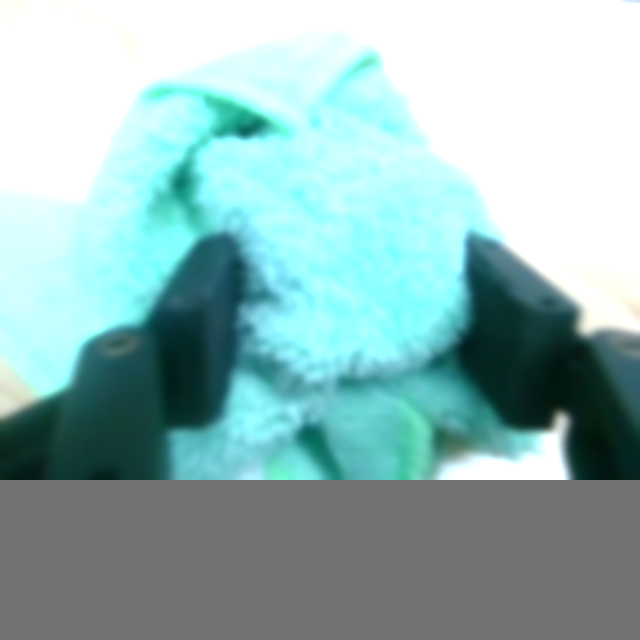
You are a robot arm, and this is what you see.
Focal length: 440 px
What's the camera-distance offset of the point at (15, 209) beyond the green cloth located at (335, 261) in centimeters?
2.6
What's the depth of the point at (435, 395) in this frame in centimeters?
8.7
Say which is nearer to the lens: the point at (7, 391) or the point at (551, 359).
point at (551, 359)
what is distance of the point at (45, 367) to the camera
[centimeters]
8.7
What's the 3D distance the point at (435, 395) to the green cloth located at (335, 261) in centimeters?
3.3
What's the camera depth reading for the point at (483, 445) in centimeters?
8.5
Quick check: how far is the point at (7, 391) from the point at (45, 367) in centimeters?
2.0
